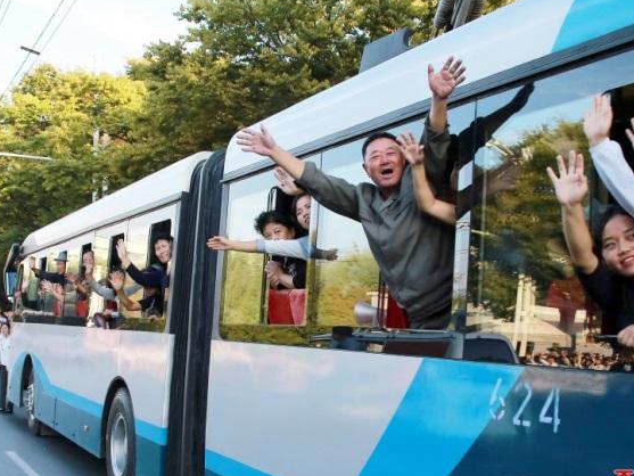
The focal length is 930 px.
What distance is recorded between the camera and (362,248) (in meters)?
5.00

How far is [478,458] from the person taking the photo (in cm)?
380

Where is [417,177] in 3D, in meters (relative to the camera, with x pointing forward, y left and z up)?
(4.54, -0.49, 0.30)

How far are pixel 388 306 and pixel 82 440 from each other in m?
6.49

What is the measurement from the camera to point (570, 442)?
3341mm

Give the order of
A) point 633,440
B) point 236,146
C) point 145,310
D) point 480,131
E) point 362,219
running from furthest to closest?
point 145,310, point 236,146, point 362,219, point 480,131, point 633,440

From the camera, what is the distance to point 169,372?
7.57 meters

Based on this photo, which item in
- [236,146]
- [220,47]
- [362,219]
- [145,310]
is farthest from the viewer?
[220,47]

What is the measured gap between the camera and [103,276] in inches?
394

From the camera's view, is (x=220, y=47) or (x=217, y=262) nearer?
(x=217, y=262)

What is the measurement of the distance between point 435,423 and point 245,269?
8.48 ft

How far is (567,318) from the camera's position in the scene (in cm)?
350

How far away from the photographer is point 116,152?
21952 mm

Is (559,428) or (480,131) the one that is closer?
(559,428)

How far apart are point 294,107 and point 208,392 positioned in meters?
2.20

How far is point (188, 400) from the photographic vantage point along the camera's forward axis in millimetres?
7300

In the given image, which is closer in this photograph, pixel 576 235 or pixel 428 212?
pixel 576 235

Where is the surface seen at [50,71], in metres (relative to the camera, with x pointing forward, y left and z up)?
(44.20, 12.59, 7.89)

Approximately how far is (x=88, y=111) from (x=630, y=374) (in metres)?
40.0

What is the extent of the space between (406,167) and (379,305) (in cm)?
73

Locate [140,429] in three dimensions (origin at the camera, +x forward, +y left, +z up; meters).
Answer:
(8.09, 1.52, -1.66)

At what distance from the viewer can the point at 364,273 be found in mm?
4960

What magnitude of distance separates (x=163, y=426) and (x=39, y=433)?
23.4ft
